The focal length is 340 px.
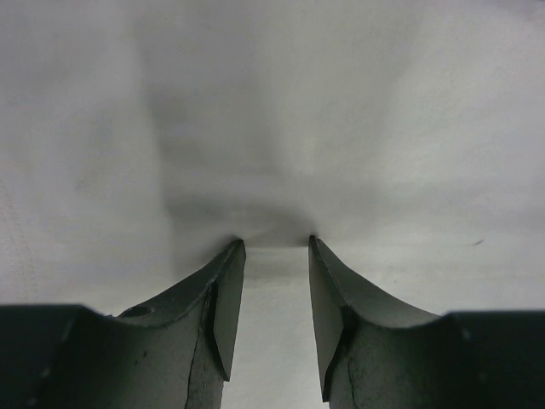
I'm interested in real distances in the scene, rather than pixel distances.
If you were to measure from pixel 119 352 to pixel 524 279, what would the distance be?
0.839 feet

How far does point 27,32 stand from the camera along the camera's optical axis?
9.8 cm

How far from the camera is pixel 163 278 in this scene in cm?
15.4

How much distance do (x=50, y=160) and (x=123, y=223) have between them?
35 mm

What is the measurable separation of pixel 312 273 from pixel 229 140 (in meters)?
0.064

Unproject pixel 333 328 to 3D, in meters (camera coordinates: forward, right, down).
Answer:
(0.084, 0.014, 0.031)

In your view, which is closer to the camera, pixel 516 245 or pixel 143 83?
pixel 143 83

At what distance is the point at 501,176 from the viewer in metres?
0.168

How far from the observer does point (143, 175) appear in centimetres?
12.7

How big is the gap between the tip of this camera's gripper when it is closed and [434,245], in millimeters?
95

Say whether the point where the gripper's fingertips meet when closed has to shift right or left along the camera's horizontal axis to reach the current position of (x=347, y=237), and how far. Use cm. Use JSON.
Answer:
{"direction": "right", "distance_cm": 3.7}

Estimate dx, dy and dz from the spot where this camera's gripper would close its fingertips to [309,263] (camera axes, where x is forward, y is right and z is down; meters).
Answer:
(0.004, 0.016, 0.008)

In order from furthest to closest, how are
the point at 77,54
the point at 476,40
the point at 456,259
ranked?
the point at 456,259 > the point at 476,40 > the point at 77,54

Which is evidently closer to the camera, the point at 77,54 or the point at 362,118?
the point at 77,54

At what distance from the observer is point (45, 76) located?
10.4 cm

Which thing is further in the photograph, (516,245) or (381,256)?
(516,245)

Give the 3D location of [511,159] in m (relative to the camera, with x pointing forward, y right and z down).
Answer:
(0.163, 0.116, -0.023)

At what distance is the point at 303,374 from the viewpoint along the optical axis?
21.9 cm

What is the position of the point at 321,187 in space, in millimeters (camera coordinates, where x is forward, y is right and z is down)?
(147, 19, -8)

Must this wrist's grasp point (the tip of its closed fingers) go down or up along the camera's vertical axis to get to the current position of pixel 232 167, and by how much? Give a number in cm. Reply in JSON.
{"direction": "up", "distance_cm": 3.4}

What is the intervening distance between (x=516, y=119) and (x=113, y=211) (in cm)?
18.1

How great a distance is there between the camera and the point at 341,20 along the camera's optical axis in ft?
0.375

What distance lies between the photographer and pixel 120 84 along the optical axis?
0.110 metres

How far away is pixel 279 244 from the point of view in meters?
0.159

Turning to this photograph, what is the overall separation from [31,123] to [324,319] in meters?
0.114

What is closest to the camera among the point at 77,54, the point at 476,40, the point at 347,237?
the point at 77,54
